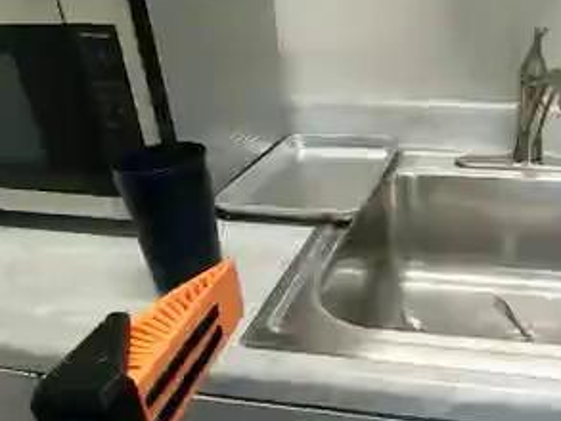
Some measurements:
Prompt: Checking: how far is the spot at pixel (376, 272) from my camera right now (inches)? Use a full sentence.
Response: Looking through the camera, the spot at pixel (376, 272) is about 28.2 inches away.

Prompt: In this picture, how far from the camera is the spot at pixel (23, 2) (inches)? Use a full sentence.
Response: The spot at pixel (23, 2) is at a depth of 23.1 inches.

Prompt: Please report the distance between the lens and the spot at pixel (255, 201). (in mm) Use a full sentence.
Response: In this image, the depth of the spot at pixel (255, 201) is roughly 728 millimetres.

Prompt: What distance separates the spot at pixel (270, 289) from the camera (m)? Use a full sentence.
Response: The spot at pixel (270, 289) appears at a camera distance of 0.568 metres.

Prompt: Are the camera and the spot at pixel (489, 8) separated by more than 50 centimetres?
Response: Yes.

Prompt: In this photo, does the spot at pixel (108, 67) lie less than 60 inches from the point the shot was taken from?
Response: Yes.

